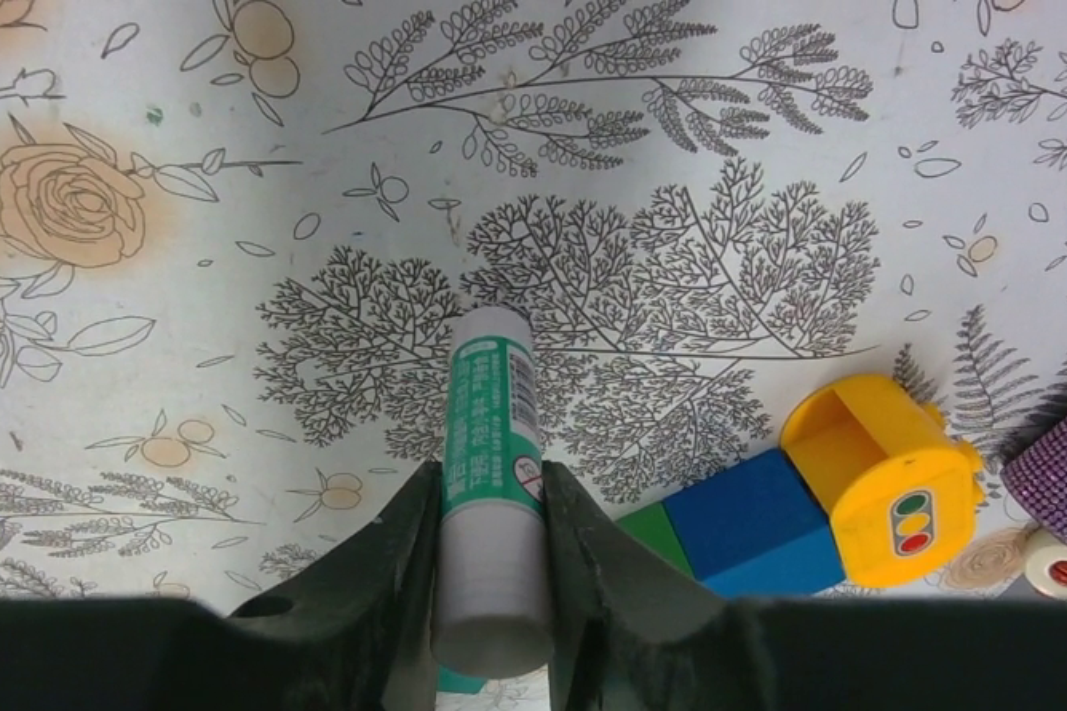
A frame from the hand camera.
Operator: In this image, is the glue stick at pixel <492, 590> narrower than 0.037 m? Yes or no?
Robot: yes
